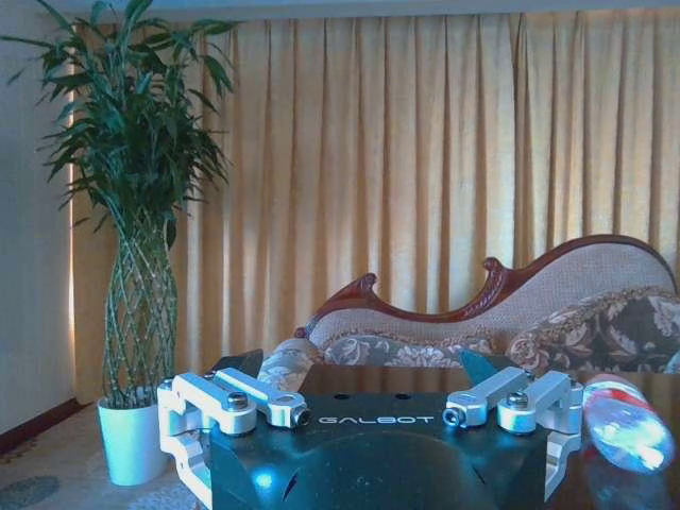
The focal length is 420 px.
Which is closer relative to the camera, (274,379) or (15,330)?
(274,379)

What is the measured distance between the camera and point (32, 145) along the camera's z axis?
87.95 inches

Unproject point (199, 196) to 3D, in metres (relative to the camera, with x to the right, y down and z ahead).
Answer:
(-0.855, -0.384, 2.497)

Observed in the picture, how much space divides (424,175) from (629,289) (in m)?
1.193

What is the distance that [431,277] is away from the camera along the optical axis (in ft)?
7.980

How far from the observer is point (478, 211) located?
2.405 meters

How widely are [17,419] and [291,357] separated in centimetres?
165.5

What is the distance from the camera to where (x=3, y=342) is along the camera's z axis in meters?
2.068

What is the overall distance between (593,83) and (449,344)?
1.817 m

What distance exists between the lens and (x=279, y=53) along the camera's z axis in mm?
2456

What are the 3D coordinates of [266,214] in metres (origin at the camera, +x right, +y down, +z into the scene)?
(-0.452, -0.275, 2.493)

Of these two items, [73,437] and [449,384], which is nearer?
[449,384]

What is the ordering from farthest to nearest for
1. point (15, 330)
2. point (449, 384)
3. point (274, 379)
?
point (15, 330), point (274, 379), point (449, 384)

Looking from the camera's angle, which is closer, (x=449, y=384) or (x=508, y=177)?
(x=449, y=384)

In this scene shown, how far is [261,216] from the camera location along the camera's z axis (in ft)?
8.189

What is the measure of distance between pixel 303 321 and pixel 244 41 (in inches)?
66.65

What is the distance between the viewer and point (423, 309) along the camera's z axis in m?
2.436

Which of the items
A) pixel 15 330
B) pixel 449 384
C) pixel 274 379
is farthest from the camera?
pixel 15 330

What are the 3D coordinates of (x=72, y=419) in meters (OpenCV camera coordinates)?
(-1.573, 0.929, 2.420)

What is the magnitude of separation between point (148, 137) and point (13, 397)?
5.068 ft

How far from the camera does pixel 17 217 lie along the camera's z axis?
214.5 centimetres

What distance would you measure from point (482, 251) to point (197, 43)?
2.072 meters

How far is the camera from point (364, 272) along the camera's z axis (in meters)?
2.433
